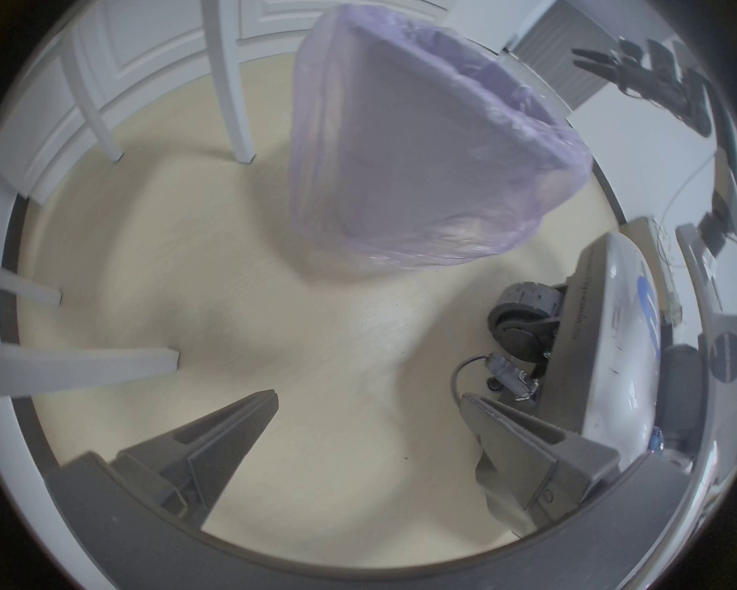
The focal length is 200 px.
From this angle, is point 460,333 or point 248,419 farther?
point 460,333

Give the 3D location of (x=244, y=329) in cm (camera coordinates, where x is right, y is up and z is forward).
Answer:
(-15.9, -4.4, 23.4)

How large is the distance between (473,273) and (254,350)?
0.374m

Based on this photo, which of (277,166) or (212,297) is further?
(277,166)

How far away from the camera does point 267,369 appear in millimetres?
232

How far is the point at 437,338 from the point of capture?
0.988 ft

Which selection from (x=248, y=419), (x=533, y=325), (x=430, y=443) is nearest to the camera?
(x=248, y=419)

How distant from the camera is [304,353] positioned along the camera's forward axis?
0.248m

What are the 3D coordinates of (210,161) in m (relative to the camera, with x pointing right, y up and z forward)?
(-0.276, 0.235, 0.258)

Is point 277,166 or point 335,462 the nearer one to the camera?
point 335,462

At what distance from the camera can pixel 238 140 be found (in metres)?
0.225

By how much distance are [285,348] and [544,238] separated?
2.224 ft

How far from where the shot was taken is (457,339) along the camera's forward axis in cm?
31.0

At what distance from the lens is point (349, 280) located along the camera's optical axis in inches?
11.14

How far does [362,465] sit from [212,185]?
48.8 cm

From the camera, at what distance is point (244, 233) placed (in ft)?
0.839

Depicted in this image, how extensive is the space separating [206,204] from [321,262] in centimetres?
21.2

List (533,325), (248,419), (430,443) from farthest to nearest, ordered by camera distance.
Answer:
1. (430,443)
2. (533,325)
3. (248,419)

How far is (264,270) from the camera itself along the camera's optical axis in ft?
0.835

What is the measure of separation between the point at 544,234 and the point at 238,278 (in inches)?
28.94

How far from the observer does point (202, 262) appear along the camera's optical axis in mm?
232

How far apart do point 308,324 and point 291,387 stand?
8.4cm

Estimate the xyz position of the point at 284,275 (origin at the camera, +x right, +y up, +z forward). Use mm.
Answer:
(-113, 26, 261)
